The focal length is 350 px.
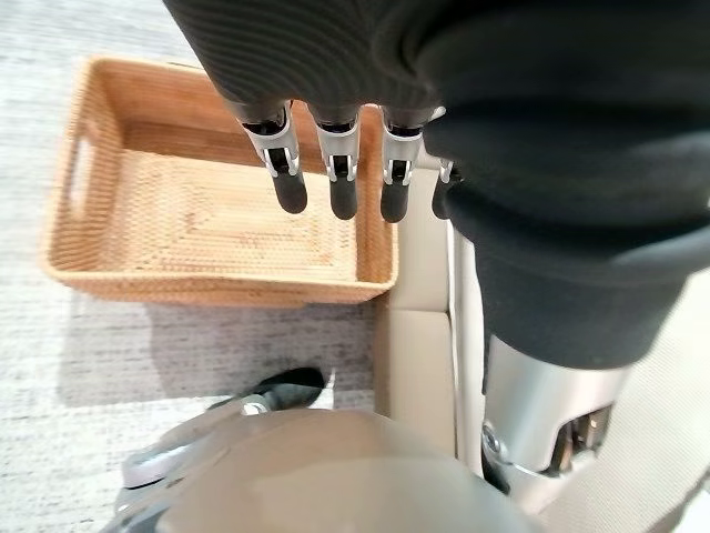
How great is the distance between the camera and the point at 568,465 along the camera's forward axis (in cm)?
7.6

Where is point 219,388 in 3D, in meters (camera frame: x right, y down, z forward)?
(-0.236, 0.171, 0.574)

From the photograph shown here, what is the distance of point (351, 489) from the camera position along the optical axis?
0.062 m

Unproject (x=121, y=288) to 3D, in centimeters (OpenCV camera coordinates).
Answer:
(-27.3, 0.4, 39.5)

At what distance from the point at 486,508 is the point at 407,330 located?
369 millimetres

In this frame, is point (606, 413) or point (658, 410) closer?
point (606, 413)

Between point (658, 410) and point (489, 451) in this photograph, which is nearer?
point (489, 451)

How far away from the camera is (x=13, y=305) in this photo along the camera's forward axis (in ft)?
1.704

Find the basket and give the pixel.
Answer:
(221, 212)

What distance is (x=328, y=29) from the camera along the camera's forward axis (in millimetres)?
63

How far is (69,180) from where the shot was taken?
1.270 ft

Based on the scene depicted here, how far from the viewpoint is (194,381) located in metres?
0.565

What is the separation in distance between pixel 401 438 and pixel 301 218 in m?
0.479

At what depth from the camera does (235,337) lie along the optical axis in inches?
23.51

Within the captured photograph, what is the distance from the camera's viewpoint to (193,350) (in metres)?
0.574

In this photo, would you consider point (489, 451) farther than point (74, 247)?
No

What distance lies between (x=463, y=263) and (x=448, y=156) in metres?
0.400
